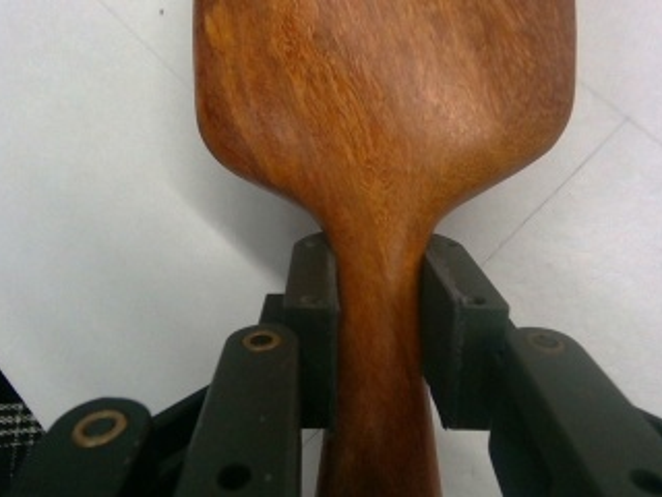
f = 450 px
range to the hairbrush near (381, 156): 9cm
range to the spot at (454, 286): 8cm
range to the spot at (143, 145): 16cm
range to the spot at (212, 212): 15cm
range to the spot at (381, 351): 8cm
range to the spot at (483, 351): 7cm
